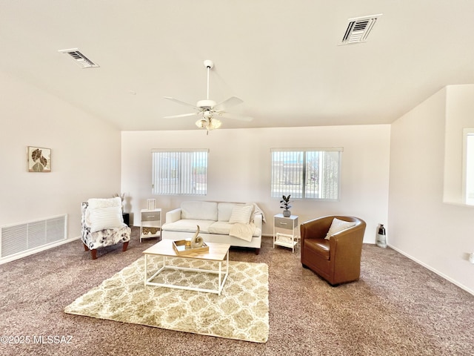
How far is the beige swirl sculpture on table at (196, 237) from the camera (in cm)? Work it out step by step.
Endpoints: (197, 225), (202, 246)
Actual size ≈ 30.0 cm
Size in pixels = √((202 − 197)² + (246 − 225)²) = 22 px
Focal length ≈ 190 px
Distance = focal length × actual size / size in pixels = 190 × 30.0 / 22 = 259.1 cm
